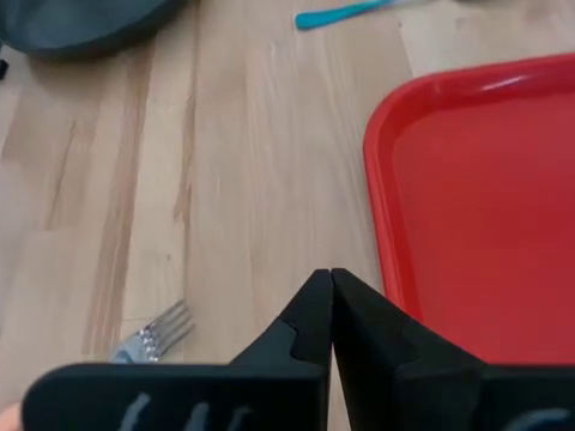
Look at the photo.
Fingertips: closer than 9 cm to the fork at pixel <149, 343>? Format: JSON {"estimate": false}
